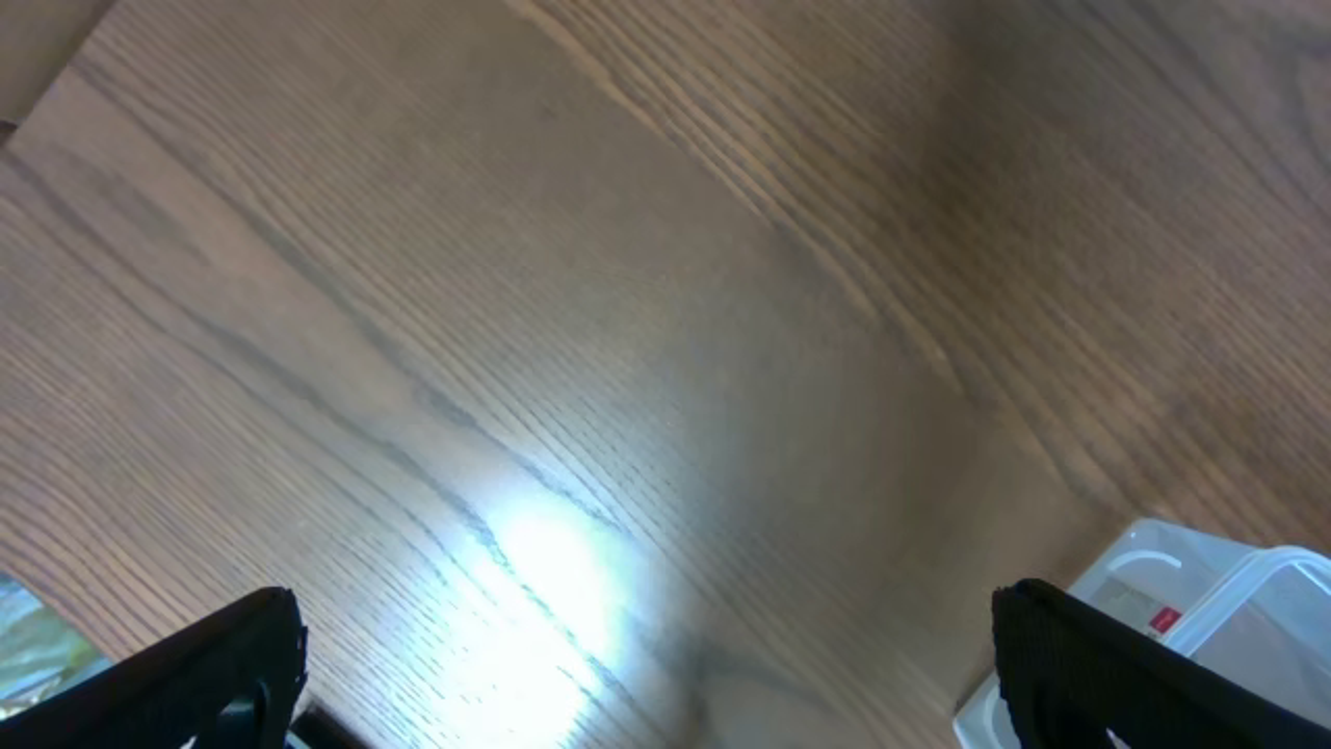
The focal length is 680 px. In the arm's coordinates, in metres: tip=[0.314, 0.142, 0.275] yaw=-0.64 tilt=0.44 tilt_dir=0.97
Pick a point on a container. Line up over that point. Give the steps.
Container: at (1228, 600)
Where the gripper would land: (677, 427)
Error right in the picture ~ 0.230 m
Error up in the picture ~ -0.061 m
Picture right, in the arm's axes = (cos(yaw), sin(yaw)) = (cos(-0.64), sin(-0.64)) = (0.802, -0.597)
Picture up, in the arm's axes = (-sin(yaw), cos(yaw)) = (0.597, 0.802)
Move = error right * picture right + error up * picture up = 0.230 * (0.802, -0.597) + (-0.061) * (0.597, 0.802) = (0.148, -0.186) m
New position = tip + move = (0.314, 0.142) + (0.148, -0.186) = (0.462, -0.044) m
Length of the move = sqrt(0.148**2 + (-0.186)**2) = 0.238 m
Lined up before the move (within 0.02 m)? 0.238 >= 0.02, so no
